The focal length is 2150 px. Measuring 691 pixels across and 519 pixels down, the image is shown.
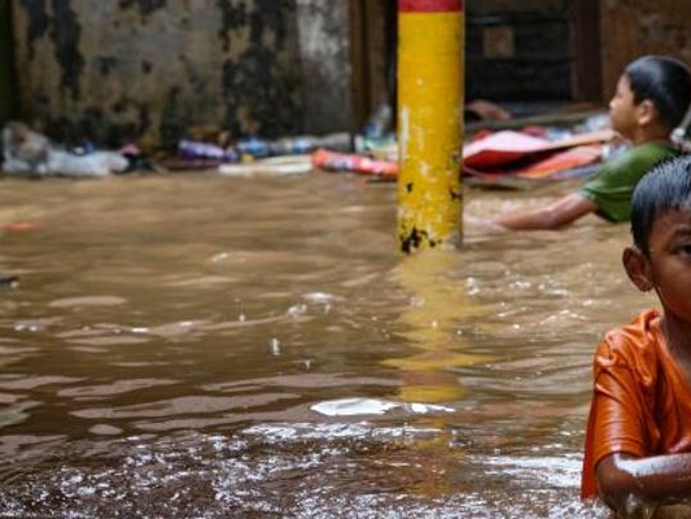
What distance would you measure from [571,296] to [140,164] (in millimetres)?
7669

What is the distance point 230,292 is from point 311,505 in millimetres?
3706

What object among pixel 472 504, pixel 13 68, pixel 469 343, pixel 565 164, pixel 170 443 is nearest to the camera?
pixel 472 504

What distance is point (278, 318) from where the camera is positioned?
7.21 meters

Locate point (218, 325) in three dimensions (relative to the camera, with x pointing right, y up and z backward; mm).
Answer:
(-417, -215, -7116)

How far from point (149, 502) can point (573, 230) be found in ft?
17.8

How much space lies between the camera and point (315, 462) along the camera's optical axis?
4.73 metres

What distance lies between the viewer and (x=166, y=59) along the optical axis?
15.0 meters

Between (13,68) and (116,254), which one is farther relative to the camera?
(13,68)

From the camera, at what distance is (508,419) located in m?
5.17

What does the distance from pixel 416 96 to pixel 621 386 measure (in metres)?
4.81

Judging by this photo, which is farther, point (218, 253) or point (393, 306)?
point (218, 253)

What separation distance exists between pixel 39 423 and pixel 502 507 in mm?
1581

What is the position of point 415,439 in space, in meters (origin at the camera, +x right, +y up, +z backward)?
(0.16, -0.41, -4.95)

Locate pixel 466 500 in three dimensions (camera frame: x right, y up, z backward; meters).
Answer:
(0.24, -0.48, -4.30)

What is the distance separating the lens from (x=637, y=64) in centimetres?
865

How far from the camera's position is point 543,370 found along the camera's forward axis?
19.4 ft

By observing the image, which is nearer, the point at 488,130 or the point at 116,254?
the point at 116,254

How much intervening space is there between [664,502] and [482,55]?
1412cm

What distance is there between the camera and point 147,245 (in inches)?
385

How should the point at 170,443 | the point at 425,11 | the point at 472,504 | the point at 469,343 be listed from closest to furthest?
1. the point at 472,504
2. the point at 170,443
3. the point at 469,343
4. the point at 425,11

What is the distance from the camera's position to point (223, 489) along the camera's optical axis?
4505mm

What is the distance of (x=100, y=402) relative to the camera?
5.67m
